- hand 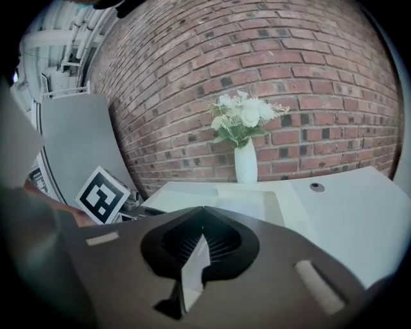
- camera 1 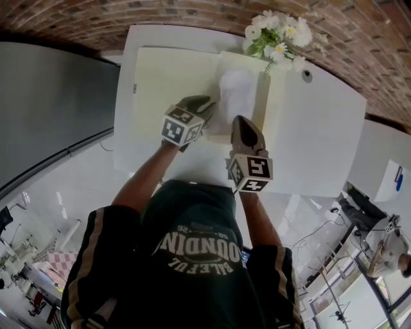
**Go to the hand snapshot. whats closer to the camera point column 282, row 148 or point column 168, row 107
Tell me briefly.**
Should be point column 282, row 148.

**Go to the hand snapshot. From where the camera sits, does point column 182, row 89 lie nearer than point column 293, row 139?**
no

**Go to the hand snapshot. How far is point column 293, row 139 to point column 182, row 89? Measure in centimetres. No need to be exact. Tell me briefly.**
Best guess: 48 cm.

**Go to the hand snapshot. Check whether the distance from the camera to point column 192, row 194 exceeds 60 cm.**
no

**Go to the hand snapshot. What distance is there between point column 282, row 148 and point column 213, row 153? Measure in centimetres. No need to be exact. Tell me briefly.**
Somewhere around 28 cm.

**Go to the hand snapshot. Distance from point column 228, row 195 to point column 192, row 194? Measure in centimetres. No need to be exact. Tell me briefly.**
Looks like 16 cm.

